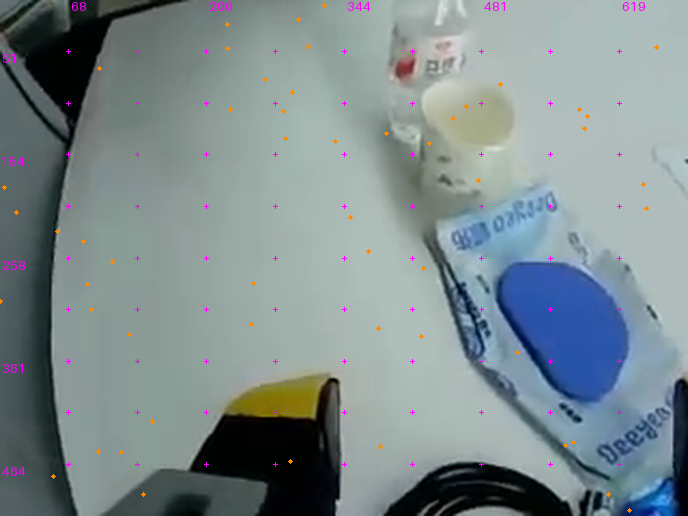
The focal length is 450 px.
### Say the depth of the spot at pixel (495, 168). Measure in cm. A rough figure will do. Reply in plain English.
I'd estimate 29 cm.

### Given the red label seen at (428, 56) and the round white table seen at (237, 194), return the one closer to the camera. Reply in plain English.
Closer: the red label

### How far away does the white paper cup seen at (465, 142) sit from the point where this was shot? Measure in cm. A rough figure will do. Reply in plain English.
28 cm from the camera.

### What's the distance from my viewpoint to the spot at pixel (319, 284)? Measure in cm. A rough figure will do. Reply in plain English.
Estimated at 32 cm.

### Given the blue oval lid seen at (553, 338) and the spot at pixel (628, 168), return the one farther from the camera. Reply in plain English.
The spot at pixel (628, 168) is the farther one.

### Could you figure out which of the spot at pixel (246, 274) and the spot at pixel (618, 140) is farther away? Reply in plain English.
The spot at pixel (618, 140) is farther.

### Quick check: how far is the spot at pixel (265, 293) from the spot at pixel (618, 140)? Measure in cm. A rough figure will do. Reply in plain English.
Looks like 36 cm.

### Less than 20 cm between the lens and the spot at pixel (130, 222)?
No.

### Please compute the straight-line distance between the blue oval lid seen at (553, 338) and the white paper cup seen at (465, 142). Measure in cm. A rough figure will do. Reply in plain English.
It comes to 14 cm.

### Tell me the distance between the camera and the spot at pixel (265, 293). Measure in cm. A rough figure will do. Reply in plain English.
That's 31 cm.

